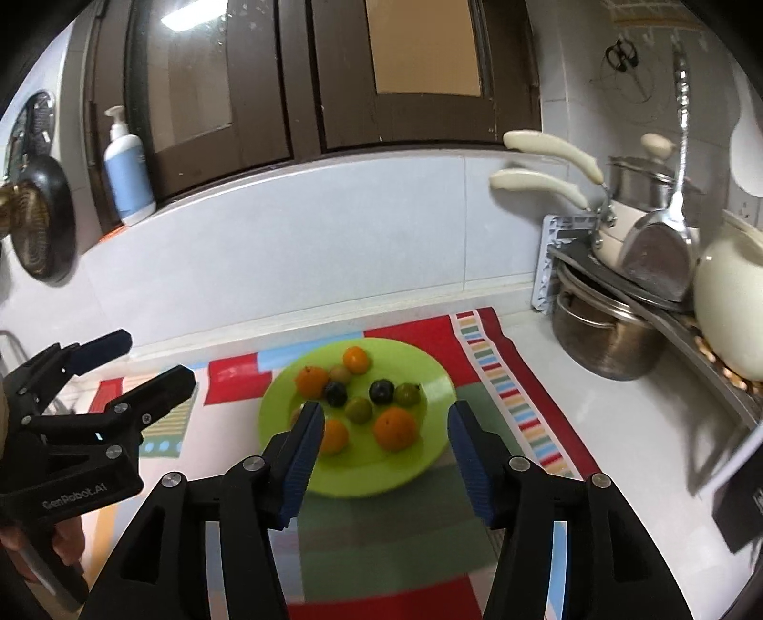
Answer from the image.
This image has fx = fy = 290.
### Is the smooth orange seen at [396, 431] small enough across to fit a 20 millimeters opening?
No

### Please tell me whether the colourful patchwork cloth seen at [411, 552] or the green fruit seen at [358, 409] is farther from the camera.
The green fruit

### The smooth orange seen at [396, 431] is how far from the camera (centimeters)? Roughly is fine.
Around 25 centimeters

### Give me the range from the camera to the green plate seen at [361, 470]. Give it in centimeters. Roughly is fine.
Around 25 centimeters

